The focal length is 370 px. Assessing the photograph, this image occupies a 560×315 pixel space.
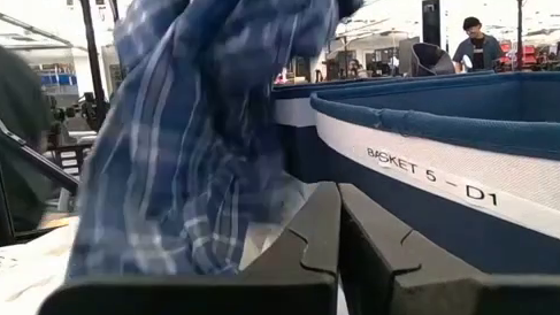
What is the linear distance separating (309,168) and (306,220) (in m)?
0.321

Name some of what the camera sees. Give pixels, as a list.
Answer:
- person (481, 44)

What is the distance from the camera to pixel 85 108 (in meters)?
2.742

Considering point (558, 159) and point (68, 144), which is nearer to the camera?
point (558, 159)

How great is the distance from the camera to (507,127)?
0.108m

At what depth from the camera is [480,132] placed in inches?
4.63

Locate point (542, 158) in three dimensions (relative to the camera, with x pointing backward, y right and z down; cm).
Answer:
(-10.1, 7.4, 0.0)

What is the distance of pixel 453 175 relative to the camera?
0.138 metres

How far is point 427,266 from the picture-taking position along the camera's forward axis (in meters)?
0.061

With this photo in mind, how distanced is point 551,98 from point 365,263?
409mm

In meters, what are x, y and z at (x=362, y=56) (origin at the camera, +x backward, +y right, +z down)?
(-4.899, 1.108, -1.348)

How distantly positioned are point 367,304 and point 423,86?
13.81 inches

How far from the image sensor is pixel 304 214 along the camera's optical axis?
83 mm

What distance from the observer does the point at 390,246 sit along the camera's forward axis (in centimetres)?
6.8

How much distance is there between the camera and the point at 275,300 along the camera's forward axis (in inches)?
1.37

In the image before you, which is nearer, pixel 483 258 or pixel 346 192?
pixel 346 192

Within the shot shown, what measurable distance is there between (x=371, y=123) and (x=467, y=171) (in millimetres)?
60

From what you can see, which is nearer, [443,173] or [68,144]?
[443,173]
